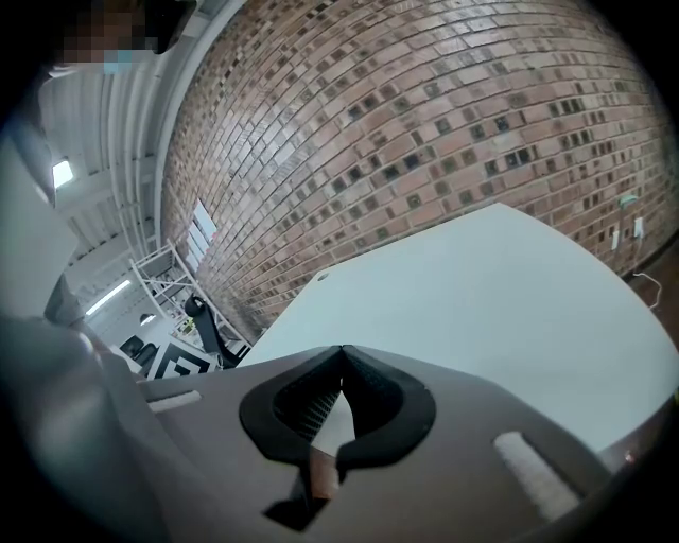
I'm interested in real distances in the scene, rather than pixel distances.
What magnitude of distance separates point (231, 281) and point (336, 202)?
122.4cm

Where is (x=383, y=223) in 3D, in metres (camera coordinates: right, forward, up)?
(0.155, 0.572, 0.167)

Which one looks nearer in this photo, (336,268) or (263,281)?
(336,268)

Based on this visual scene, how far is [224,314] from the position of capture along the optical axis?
1847 millimetres

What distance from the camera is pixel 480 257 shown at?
10.14 inches

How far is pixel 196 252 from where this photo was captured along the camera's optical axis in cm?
132.0

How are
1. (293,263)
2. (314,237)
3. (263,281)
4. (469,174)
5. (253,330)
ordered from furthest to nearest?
1. (253,330)
2. (263,281)
3. (293,263)
4. (314,237)
5. (469,174)

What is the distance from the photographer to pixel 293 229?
28.97 inches

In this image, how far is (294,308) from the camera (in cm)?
56.1

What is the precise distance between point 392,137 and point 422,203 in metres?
0.24

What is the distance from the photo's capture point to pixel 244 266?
105.4 centimetres

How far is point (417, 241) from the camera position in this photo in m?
0.48

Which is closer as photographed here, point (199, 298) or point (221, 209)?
point (221, 209)

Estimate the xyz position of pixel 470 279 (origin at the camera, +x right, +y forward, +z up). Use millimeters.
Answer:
(223, 234, -20)

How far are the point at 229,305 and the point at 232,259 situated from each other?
0.85m

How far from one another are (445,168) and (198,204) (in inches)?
59.81

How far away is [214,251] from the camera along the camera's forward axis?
113.9 cm
